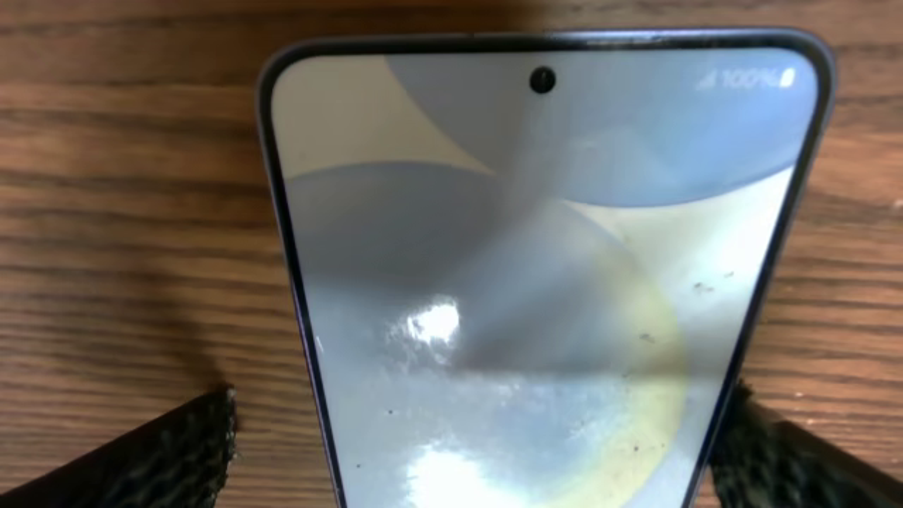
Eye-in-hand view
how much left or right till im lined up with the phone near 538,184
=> Right 1.3 cm.
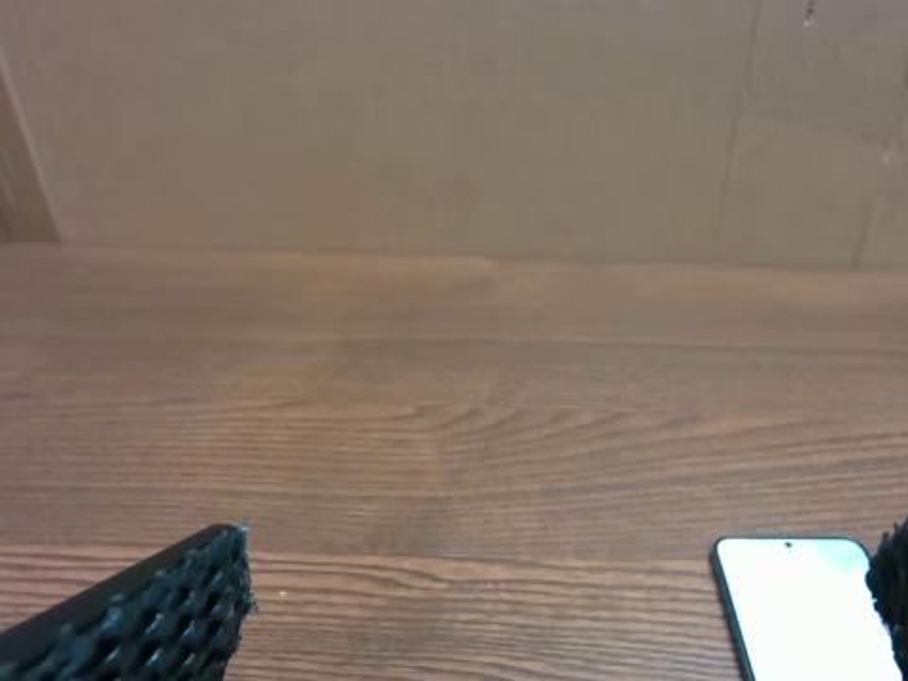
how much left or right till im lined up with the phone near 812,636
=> Right 11.6 cm.
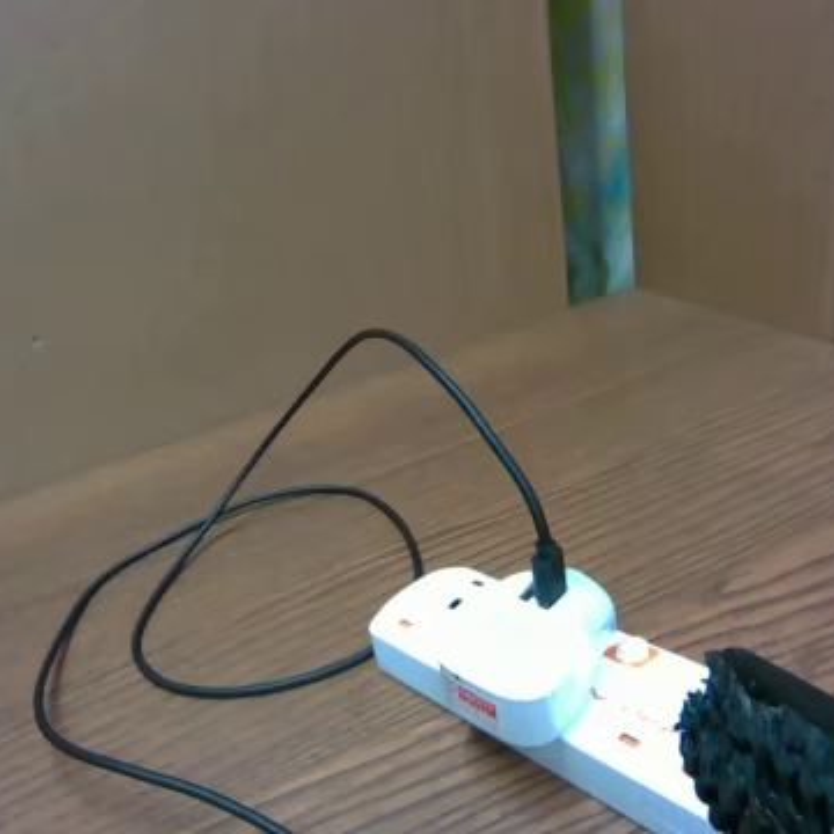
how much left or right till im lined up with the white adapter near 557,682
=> Right 7.7 cm.
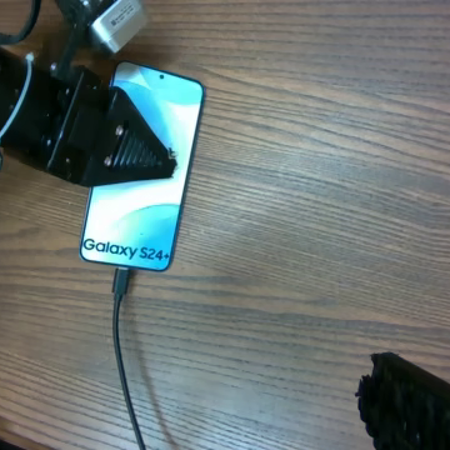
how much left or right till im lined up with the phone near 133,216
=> Left 3.6 cm.
